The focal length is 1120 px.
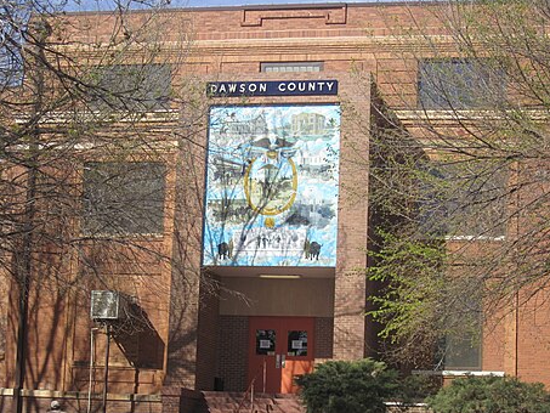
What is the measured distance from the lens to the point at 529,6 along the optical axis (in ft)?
58.5

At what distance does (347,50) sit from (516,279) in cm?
1807

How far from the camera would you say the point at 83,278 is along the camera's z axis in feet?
94.1

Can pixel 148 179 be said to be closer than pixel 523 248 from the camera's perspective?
No

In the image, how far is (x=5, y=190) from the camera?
1694cm

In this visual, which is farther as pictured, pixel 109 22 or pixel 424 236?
pixel 109 22

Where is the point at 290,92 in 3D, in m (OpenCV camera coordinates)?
(0.42, -3.03, 30.03)

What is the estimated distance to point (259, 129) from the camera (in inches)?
1185

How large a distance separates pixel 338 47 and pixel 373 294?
840cm

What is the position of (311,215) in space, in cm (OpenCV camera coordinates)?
(96, 24, 2954)

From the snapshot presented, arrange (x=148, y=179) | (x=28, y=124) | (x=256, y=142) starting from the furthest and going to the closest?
1. (x=256, y=142)
2. (x=148, y=179)
3. (x=28, y=124)

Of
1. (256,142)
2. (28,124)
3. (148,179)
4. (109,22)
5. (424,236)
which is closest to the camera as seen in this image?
(28,124)

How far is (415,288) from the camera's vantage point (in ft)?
66.2

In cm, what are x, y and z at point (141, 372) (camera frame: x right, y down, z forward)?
(-373, 462, 3136)

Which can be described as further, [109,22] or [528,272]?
[109,22]

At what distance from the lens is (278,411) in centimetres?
2931

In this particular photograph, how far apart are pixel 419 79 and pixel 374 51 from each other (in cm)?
1319

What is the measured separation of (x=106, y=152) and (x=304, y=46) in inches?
622

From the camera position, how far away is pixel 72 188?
18.5 m

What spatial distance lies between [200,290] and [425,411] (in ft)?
22.1

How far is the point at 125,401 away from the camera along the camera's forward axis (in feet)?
100

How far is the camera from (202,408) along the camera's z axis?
2959 centimetres

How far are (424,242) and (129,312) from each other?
10524 mm
